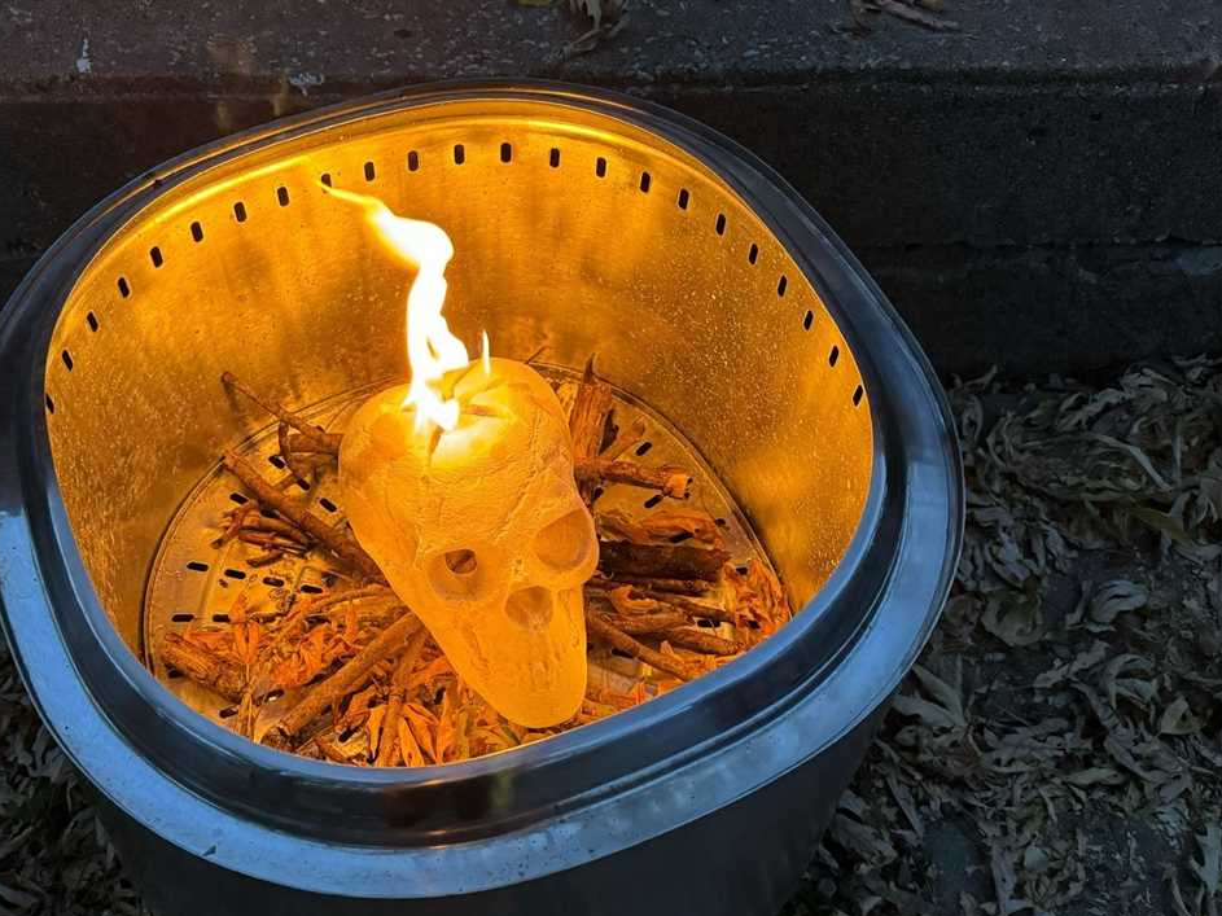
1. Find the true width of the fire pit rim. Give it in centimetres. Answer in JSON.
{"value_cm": 44.5}
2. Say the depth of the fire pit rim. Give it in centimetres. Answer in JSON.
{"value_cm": 76.0}
